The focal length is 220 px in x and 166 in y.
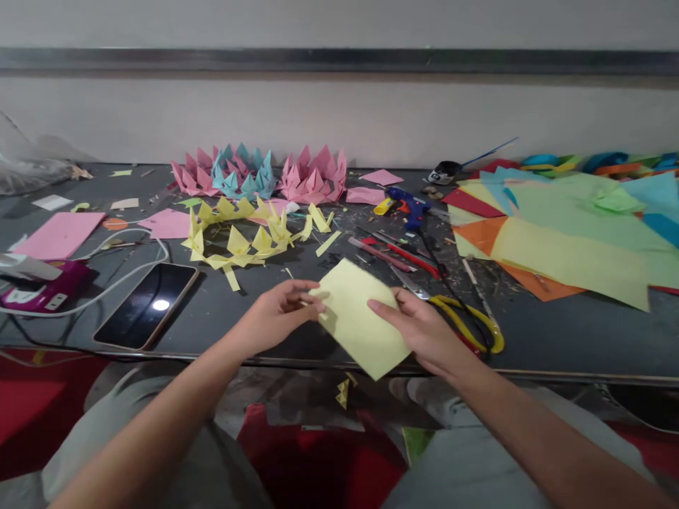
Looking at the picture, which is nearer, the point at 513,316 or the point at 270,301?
the point at 270,301

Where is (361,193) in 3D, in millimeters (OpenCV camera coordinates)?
(46, -185, 528)

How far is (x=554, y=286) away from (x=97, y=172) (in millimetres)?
999

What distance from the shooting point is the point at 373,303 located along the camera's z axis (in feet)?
0.849

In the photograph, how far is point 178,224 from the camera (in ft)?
1.284

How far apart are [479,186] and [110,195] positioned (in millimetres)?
862

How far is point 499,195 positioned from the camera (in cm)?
58.7

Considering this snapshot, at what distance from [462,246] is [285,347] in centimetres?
37.8

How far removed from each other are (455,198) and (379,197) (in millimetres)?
173

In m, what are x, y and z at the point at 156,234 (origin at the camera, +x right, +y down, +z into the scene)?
(-0.337, -0.049, 0.357)

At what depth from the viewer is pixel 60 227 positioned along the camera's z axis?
0.332m

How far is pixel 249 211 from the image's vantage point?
40.5cm

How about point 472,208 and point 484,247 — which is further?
point 472,208

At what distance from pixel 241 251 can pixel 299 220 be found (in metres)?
0.160

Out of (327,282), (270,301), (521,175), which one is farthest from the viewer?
(521,175)

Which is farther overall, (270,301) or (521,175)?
(521,175)

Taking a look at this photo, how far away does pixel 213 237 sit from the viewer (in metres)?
0.380

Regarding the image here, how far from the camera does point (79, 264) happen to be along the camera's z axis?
0.273 m

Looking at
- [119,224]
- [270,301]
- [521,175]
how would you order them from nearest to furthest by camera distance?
1. [270,301]
2. [119,224]
3. [521,175]

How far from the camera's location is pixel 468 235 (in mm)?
482

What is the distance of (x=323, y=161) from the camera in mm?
531

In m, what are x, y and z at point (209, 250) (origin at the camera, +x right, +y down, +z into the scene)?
(-0.232, -0.010, 0.363)

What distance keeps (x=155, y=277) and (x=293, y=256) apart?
0.222 metres
